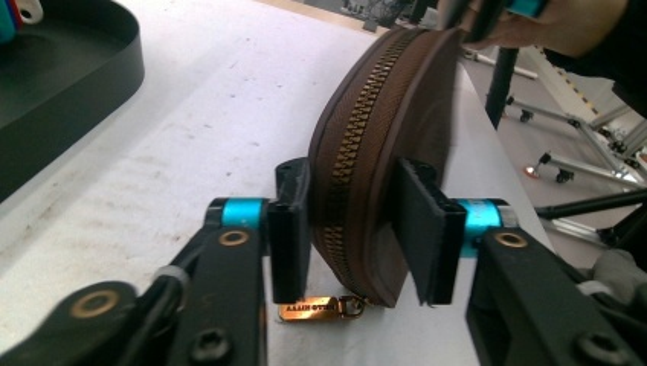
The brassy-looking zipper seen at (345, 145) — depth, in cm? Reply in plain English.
Somewhere near 9.6 cm.

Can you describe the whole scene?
A gripper with black jaws and bright blue bands is holding a brown zippered pouch above a white tabletop. A dark tray sits at the left, and a person's hand is visible at the top right. Beyond the table there is a floor with metal frames on casters.

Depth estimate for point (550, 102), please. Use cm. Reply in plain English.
Maybe 227.4 cm.

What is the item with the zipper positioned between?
The two black gripper jaws

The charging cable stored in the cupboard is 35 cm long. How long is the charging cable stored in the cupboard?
35 cm

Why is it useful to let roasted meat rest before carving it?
Resting lets the juices settle back into the meat, so less is lost when it is cut.

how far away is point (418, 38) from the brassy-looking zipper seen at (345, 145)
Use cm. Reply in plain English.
I get 4.7 cm.

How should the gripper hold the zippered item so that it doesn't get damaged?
Gently but firmly, by its flat sides

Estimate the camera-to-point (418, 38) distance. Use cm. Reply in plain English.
Its depth is about 10.9 cm.

